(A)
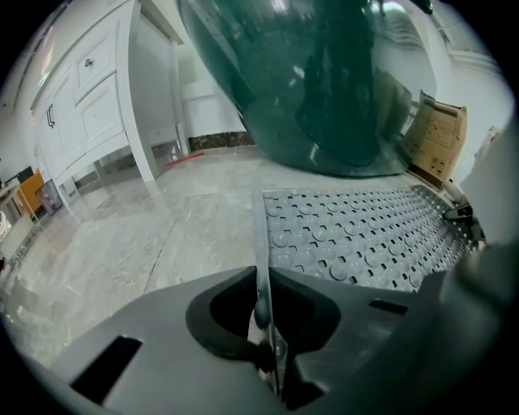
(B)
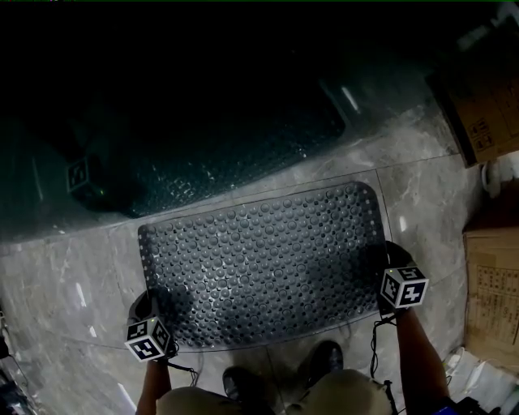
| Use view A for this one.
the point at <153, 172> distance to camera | 37 cm. |
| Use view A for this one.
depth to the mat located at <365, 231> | 16 cm. |
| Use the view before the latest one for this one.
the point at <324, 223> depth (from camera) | 18 cm. |
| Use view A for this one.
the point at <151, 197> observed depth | 28 cm. |
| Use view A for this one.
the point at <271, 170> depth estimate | 37 cm. |
